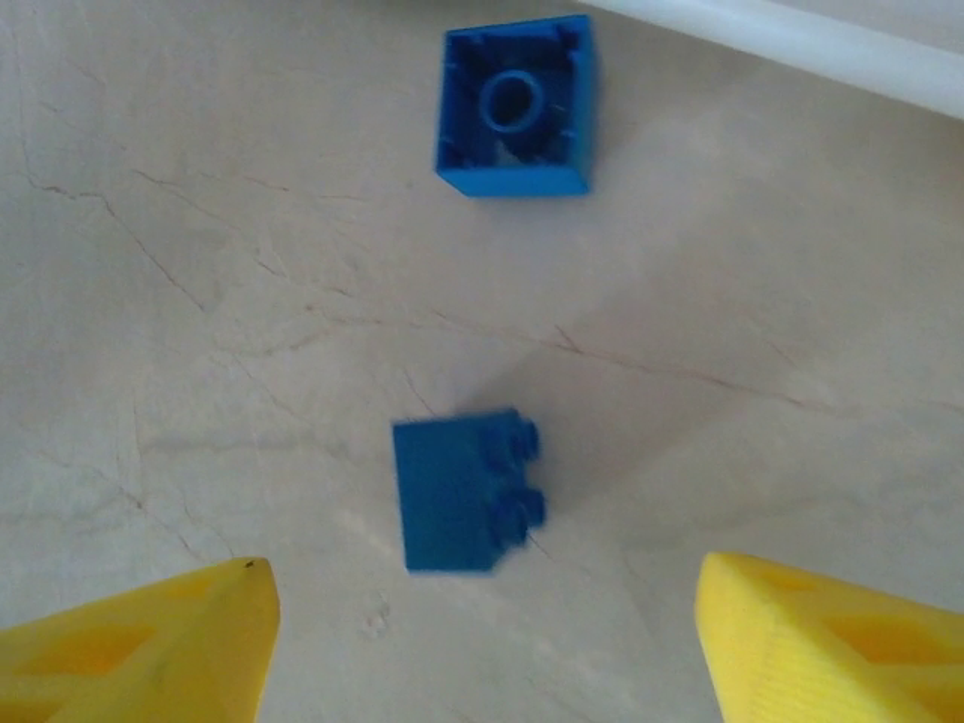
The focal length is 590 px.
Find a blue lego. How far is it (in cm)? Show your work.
Pixel: (517, 79)
Endpoints: (442, 106), (592, 106)
Apparent span = 592 − 442 = 150 px
Physical span ≈ 3.2 cm
Distance from the camera = focal length × physical span / apparent span = 590 × 3.2 / 150 = 12.6 cm
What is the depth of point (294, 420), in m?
0.17
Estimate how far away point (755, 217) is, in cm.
12.9
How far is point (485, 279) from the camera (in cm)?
15.0
